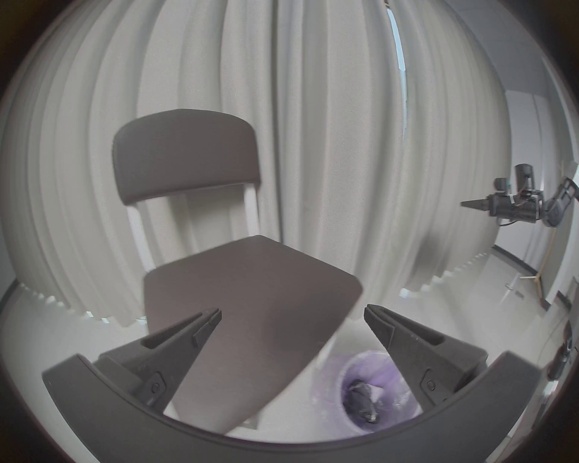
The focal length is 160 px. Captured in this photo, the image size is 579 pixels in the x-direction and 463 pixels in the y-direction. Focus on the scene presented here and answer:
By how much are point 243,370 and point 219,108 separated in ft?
2.039

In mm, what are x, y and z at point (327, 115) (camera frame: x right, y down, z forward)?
(119, -357, 400)

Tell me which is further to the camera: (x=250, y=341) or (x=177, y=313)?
(x=177, y=313)

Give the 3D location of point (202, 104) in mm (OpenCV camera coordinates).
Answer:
(-255, -384, 347)

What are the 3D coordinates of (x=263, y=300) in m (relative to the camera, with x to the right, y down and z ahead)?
(-0.040, 0.109, 0.237)

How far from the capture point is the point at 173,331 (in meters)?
0.056

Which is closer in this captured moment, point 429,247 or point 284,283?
point 284,283

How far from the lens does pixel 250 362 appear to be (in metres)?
0.147

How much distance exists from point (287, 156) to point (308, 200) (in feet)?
0.441

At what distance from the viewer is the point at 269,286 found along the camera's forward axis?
26.9 centimetres

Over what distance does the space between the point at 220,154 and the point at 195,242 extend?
308mm

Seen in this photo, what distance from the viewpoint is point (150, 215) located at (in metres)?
0.410

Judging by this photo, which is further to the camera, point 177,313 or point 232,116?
point 232,116

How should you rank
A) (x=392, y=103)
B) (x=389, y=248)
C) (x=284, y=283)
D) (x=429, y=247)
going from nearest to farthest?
(x=284, y=283) → (x=392, y=103) → (x=389, y=248) → (x=429, y=247)

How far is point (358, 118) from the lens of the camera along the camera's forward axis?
14.15 inches

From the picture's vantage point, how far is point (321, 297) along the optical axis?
249 millimetres

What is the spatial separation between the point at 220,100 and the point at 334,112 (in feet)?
1.172

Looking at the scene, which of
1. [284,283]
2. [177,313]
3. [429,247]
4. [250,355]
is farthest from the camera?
[429,247]

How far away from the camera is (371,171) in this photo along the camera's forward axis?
0.450m

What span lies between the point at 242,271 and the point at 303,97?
423mm

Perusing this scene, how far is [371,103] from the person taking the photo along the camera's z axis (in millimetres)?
324

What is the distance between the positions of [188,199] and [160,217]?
4.79 inches

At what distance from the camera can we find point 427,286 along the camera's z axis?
85.4 cm
